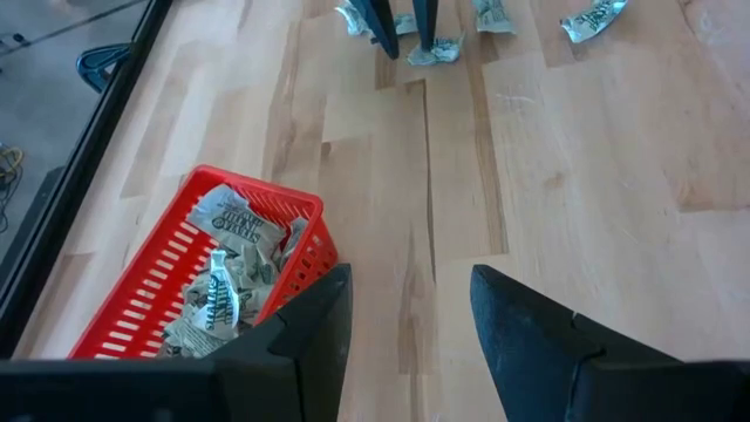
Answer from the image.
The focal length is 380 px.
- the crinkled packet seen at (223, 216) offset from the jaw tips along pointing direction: 13.5 cm.
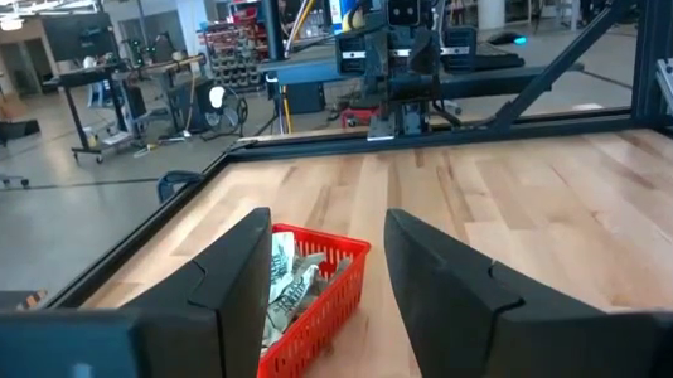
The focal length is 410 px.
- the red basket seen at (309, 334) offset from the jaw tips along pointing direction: 11.0 cm.
